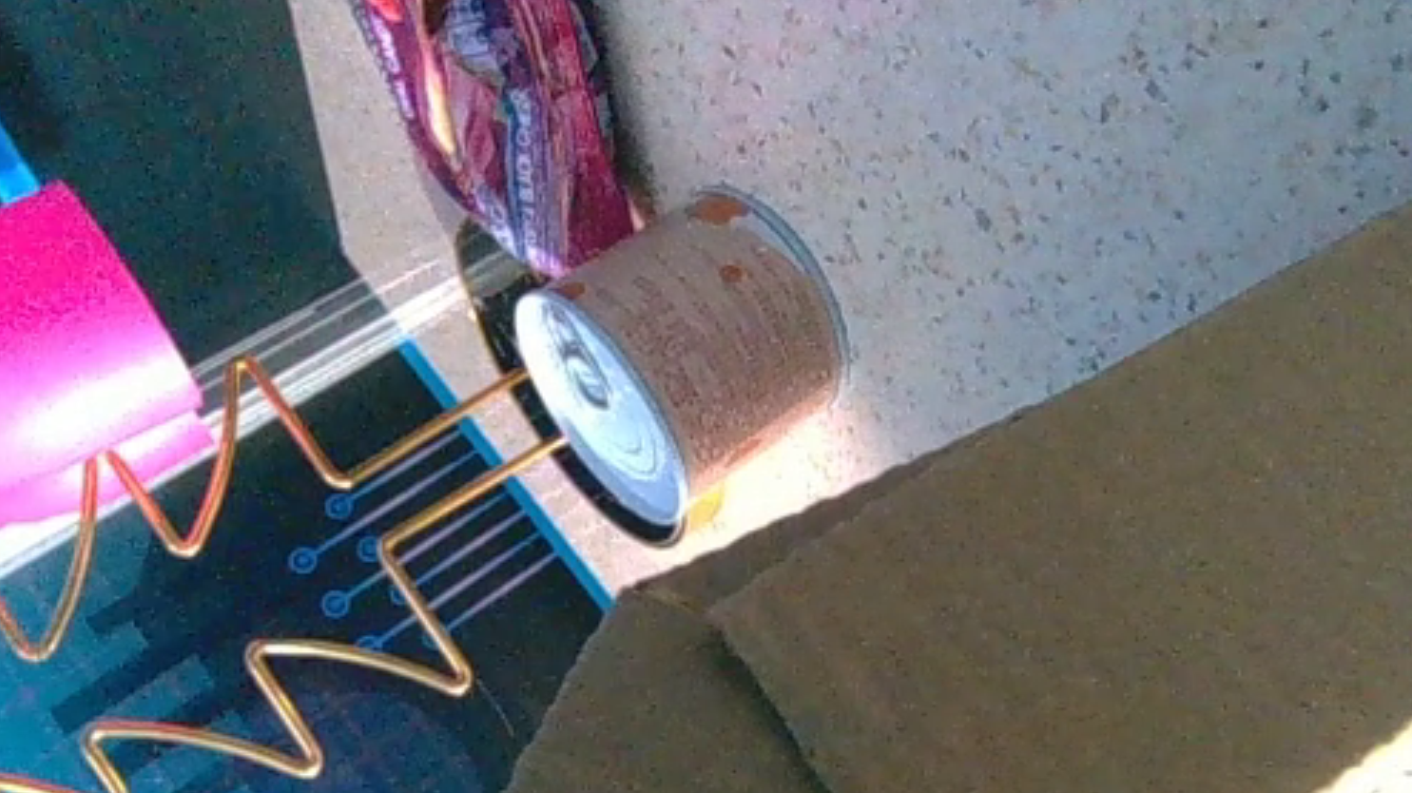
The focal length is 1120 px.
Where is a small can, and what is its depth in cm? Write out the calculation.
Position in the image: (686, 346)
Edges: (622, 242), (756, 451)
Size in the image = √((756 − 622)² + (451 − 242)²) = 248 px
True size ≈ 6.7 cm
Distance from the camera = focal length × true size ÷ size in the image = 1120 × 6.7 ÷ 248 = 30.3 cm
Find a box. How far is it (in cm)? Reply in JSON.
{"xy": [894, 774], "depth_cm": 10.5}
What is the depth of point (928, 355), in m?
0.284
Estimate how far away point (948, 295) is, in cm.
26.5
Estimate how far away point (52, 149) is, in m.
0.509
